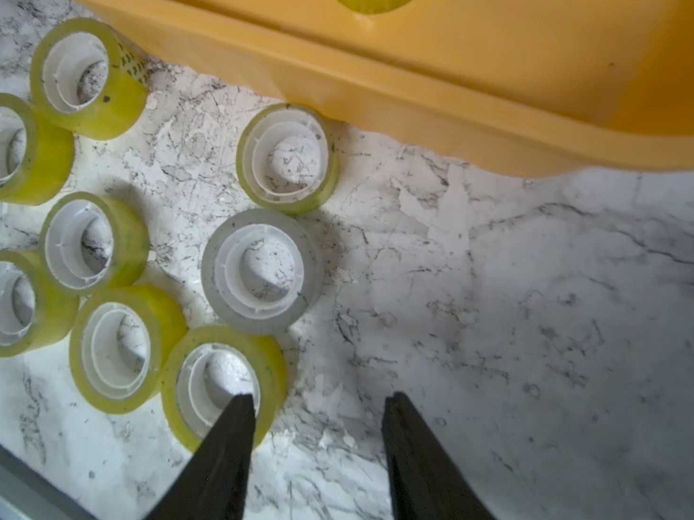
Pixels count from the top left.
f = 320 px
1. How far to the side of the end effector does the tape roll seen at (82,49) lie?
11.5 cm left
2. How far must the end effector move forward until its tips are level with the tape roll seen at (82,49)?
11.0 cm
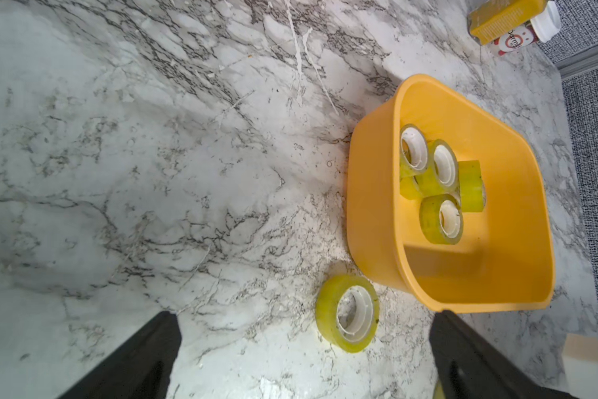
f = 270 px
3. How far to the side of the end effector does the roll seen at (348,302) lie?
3.8 cm right
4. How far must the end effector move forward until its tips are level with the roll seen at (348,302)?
7.8 cm
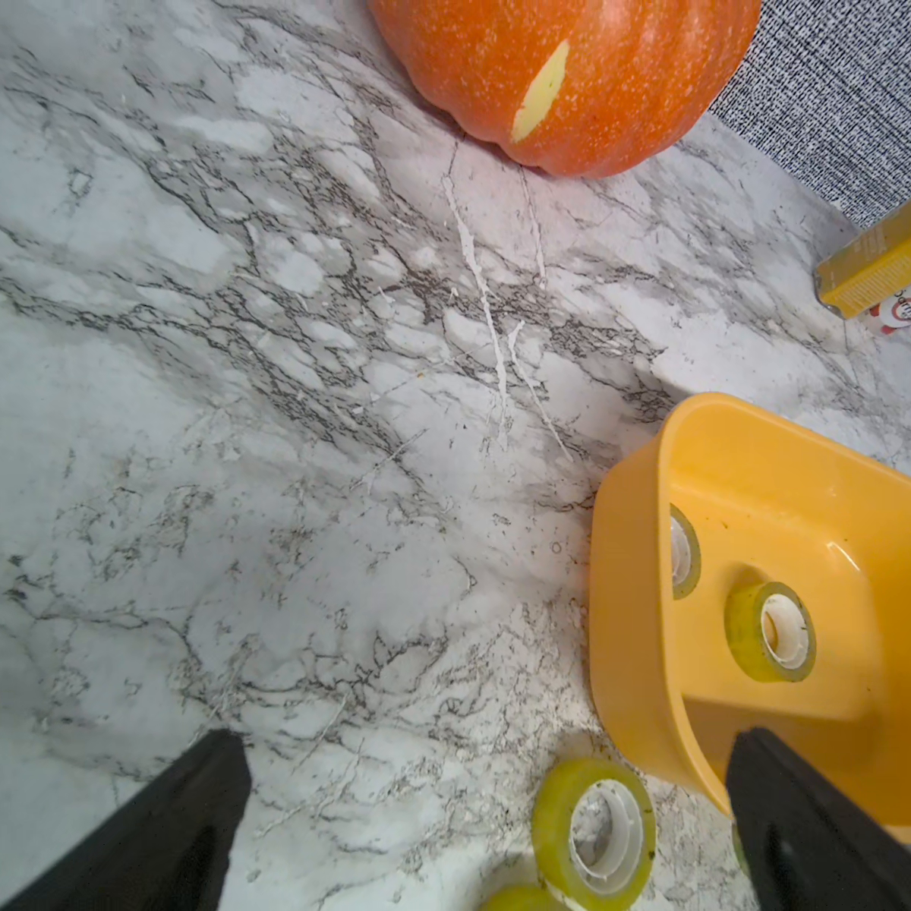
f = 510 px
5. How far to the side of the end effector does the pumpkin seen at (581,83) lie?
4.8 cm right
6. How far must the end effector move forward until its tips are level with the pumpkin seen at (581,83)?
21.9 cm
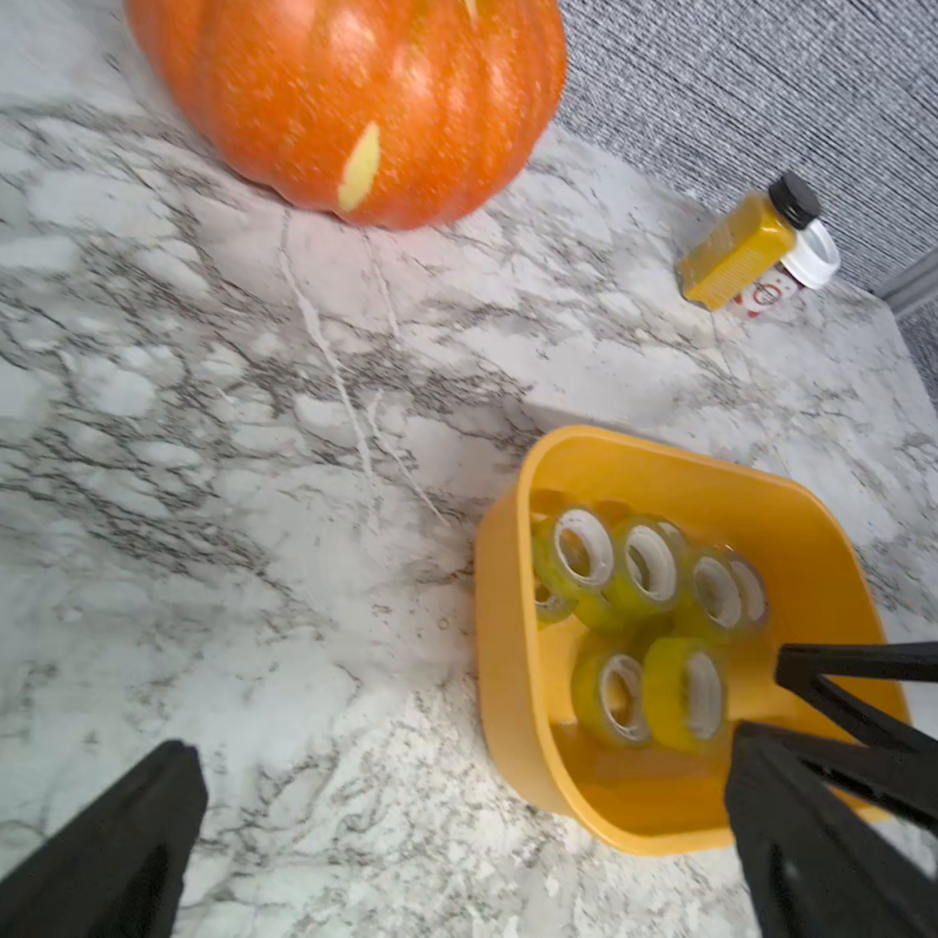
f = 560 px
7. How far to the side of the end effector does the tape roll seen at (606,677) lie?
7.3 cm right
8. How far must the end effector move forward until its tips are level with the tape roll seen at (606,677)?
13.0 cm
